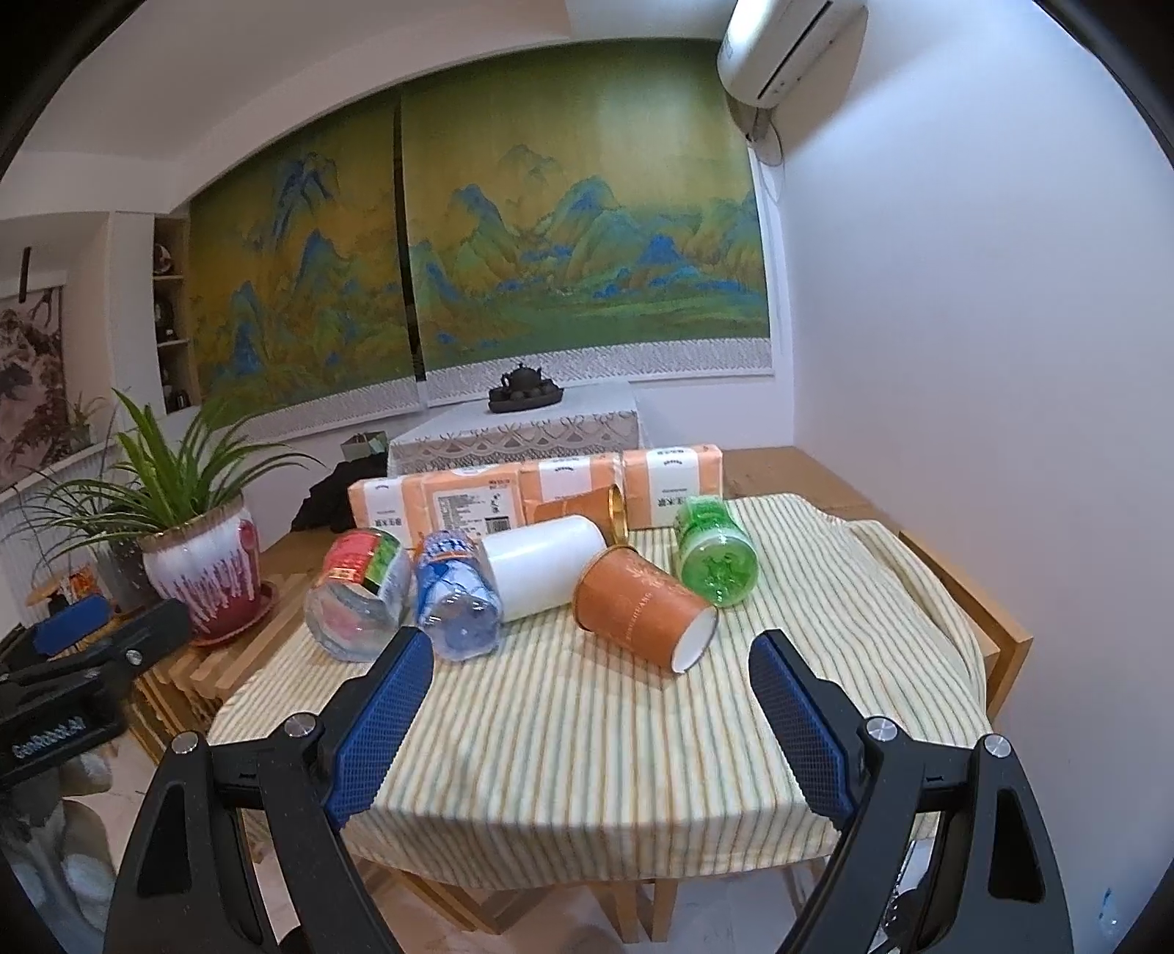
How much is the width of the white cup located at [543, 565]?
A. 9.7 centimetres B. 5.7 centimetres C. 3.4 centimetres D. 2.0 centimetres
A.

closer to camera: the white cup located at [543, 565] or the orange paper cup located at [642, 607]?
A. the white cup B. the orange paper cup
B.

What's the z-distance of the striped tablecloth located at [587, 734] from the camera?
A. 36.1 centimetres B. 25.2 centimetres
B.

